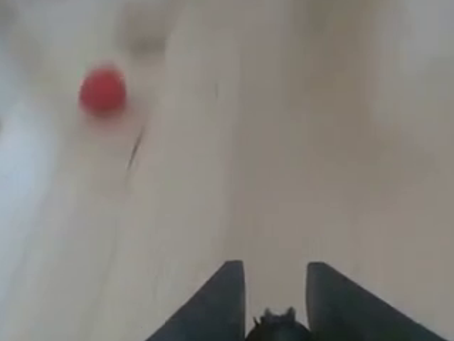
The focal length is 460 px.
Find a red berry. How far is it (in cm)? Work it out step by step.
Position in the image: (101, 93)
Opposite edges: (103, 66), (103, 114)
Size in the image = 114 − 66 = 48 px
Real size ≈ 2.6 cm
Distance from the camera = focal length × real size / size in the image = 460 × 2.6 / 48 = 24.9 cm
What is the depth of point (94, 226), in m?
0.205
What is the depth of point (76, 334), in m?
0.173
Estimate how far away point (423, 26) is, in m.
0.243
